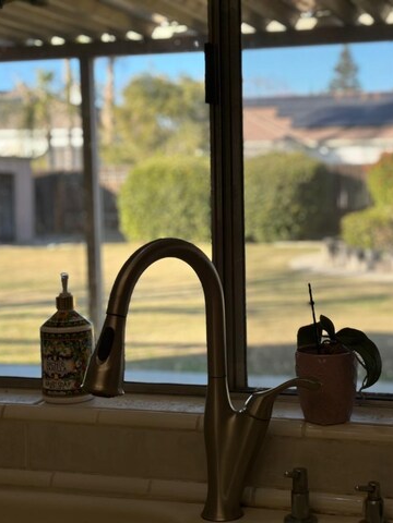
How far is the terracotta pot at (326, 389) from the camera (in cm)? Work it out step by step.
Edge pixels: (326, 352), (326, 425)
True size ≈ 10.6 cm
Size in the image = 425 - 352 = 73 px
Focal length ≈ 800 px
Depth = focal length * true size / size in the image = 800 * 10.6 / 73 = 116.2 cm
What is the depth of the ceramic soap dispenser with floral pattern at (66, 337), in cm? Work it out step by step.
Edge pixels: (65, 273), (65, 402)
True size ≈ 21.4 cm
Size in the image = 402 - 273 = 129 px
Depth = focal length * true size / size in the image = 800 * 21.4 / 129 = 132.7 cm
